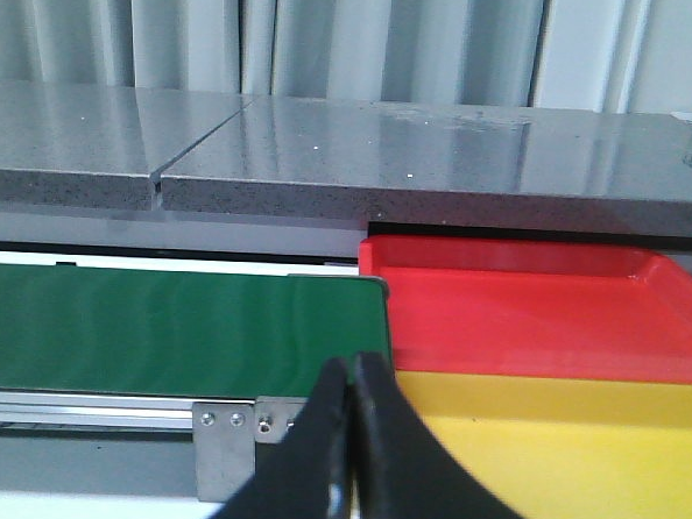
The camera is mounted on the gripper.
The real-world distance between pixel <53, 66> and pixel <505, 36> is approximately 93.5 cm.
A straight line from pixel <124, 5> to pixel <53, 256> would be 74.4 cm long.
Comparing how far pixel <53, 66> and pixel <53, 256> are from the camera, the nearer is pixel <53, 256>.
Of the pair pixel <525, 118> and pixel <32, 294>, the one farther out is pixel <525, 118>.
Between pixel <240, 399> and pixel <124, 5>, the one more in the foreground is pixel <240, 399>.
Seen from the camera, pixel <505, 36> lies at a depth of 116.4 cm.
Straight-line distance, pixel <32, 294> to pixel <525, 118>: 87.0 cm.
